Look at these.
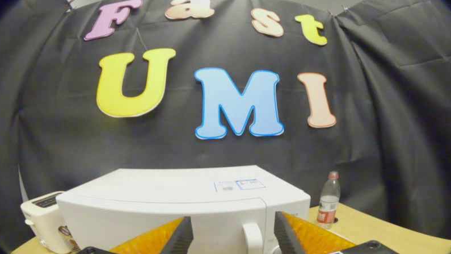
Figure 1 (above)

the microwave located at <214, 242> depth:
204 millimetres
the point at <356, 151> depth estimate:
746 millimetres
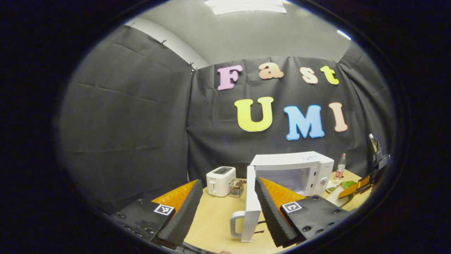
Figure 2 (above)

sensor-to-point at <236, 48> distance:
1913 millimetres
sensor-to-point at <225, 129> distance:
1005 millimetres
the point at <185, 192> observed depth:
104 millimetres
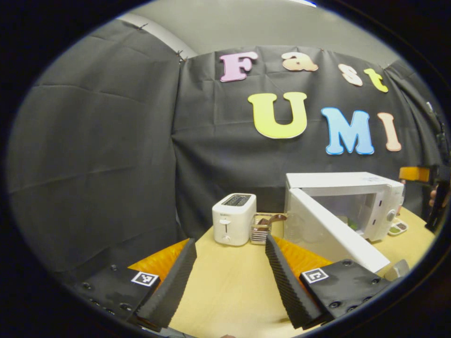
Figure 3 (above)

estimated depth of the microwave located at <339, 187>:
335 millimetres
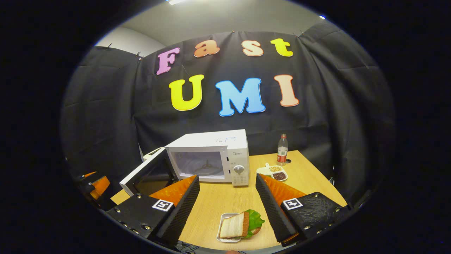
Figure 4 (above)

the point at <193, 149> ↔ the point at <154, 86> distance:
867 millimetres
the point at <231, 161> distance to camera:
444 millimetres
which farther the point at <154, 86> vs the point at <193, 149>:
the point at <154, 86>
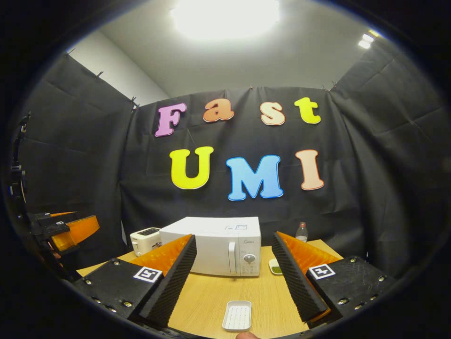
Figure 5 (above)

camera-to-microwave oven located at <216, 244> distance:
485 millimetres
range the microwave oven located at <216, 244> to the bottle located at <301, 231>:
417 millimetres
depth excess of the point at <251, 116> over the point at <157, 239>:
346 millimetres
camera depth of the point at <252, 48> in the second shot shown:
1846 millimetres
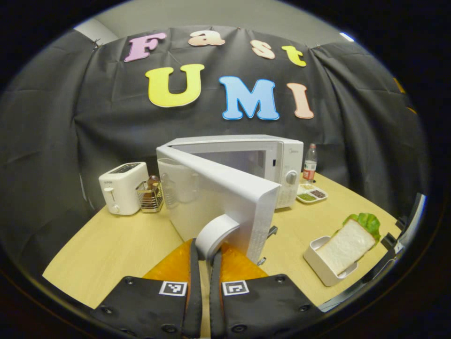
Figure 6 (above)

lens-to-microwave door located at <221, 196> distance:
138 millimetres
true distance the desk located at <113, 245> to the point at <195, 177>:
391 millimetres
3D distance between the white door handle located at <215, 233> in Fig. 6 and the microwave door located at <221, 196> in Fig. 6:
38 millimetres
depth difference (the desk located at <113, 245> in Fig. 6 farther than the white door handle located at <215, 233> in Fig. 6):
177 millimetres
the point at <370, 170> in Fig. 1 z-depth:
726 millimetres
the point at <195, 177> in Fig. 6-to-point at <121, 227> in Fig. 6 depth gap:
210 millimetres
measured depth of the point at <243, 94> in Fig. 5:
1079 millimetres
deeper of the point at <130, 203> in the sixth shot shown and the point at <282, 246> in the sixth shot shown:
the point at <130, 203> in the sixth shot shown
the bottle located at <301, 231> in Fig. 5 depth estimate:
601 millimetres
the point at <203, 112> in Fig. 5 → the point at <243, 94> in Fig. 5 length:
373 millimetres
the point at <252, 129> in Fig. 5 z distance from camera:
995 millimetres
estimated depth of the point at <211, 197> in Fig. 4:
411 millimetres
